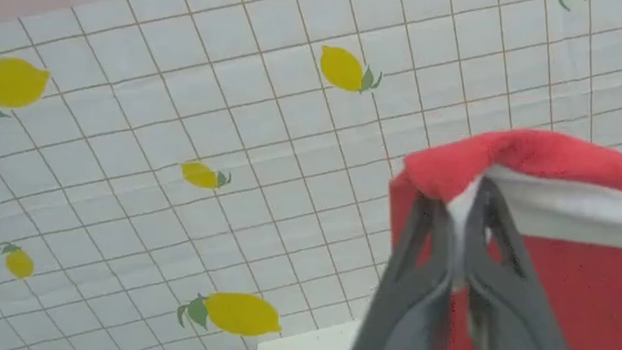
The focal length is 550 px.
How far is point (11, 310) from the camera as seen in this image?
75.0cm

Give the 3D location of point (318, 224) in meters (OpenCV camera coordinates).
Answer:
(0.011, 0.059, 0.676)

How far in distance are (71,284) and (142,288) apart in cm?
7.9

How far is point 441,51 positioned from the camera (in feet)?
1.826

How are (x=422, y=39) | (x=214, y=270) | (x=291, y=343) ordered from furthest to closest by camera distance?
1. (x=291, y=343)
2. (x=214, y=270)
3. (x=422, y=39)

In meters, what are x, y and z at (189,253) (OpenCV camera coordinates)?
(-0.141, 0.092, 0.701)

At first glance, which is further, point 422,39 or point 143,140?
point 143,140

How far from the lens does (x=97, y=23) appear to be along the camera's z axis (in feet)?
1.823

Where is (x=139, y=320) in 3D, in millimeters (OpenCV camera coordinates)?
(-213, 185, 760)

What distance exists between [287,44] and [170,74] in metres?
0.120

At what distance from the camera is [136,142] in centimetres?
62.1

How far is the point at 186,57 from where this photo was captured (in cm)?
57.0

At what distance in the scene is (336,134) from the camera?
61.1 centimetres

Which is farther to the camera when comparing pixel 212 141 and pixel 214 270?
pixel 214 270

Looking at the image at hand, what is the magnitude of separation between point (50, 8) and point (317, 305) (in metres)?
0.452

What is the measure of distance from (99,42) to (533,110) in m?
0.453

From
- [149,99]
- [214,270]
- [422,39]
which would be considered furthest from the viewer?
[214,270]

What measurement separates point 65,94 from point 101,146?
2.46 inches

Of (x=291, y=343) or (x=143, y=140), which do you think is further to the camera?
(x=291, y=343)

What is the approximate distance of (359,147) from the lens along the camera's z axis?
0.618 metres

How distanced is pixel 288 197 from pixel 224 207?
0.242 ft

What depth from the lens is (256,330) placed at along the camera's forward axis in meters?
0.769

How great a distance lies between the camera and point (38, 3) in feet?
1.798
